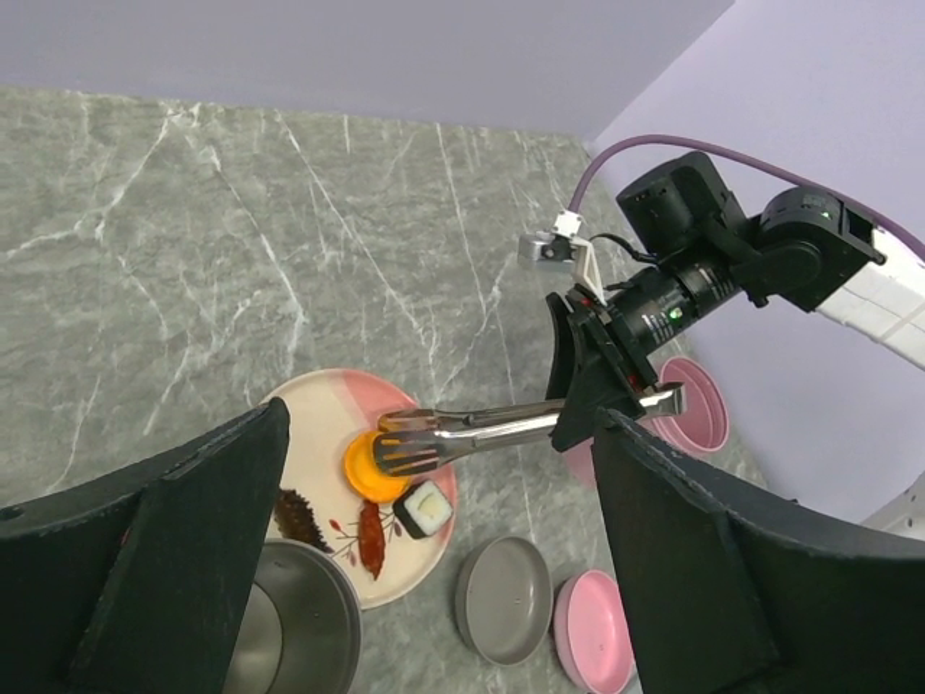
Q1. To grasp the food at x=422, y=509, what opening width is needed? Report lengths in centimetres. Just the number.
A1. 4.4

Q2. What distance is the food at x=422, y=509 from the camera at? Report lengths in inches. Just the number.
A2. 19.7

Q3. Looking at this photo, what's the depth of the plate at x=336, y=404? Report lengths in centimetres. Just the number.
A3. 52.2

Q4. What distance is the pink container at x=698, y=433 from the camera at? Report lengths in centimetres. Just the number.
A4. 60.7

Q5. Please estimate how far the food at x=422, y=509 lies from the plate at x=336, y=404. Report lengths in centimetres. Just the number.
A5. 12.4

